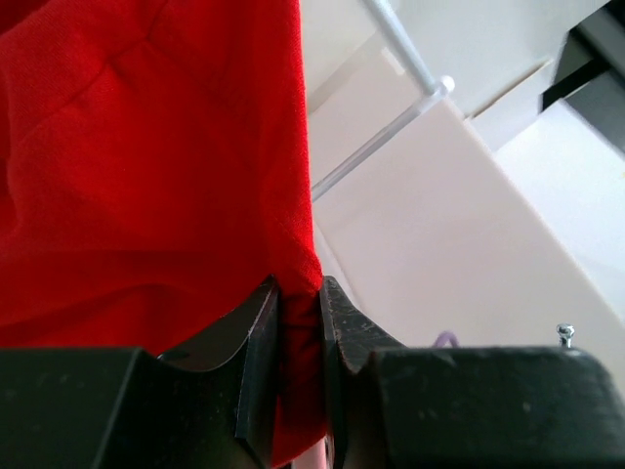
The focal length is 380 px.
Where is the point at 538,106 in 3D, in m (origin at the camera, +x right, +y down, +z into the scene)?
(0.972, -0.583, 1.647)

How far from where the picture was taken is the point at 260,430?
0.080 m

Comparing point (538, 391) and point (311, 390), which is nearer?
point (538, 391)

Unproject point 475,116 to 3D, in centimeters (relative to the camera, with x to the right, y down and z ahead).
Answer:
(60.9, -46.9, 144.5)

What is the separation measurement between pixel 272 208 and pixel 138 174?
0.243ft

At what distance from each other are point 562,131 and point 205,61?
6.267 feet

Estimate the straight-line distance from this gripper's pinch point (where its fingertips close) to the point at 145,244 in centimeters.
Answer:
6.6

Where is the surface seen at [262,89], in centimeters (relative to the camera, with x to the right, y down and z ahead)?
(-1.8, -5.2, 13.2)

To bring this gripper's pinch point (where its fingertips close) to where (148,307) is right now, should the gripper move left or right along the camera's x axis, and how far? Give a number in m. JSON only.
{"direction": "left", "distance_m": 0.065}

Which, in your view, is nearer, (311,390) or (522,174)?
(311,390)

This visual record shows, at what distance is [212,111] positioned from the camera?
0.156m

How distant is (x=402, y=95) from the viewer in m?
0.788

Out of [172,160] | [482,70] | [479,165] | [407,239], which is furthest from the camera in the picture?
[482,70]

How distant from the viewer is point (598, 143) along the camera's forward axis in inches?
61.87

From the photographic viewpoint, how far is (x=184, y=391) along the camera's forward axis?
4.4 cm

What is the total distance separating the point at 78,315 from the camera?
156 mm

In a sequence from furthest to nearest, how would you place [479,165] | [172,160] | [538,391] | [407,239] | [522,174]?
[522,174], [407,239], [479,165], [172,160], [538,391]

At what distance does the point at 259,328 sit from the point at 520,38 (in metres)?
1.372

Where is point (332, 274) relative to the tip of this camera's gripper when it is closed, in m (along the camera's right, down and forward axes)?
(0.044, 0.058, 0.691)

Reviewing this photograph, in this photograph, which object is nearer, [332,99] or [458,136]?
[458,136]

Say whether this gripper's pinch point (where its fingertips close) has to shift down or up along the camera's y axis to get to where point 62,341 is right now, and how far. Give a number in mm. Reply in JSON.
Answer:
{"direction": "down", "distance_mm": 26}

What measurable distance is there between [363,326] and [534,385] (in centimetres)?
6.1

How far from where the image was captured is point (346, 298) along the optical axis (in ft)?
0.376

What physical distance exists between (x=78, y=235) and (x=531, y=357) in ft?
0.531

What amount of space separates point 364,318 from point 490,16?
1130mm

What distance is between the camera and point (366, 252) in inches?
31.80

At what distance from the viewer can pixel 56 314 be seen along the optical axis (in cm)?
15.5
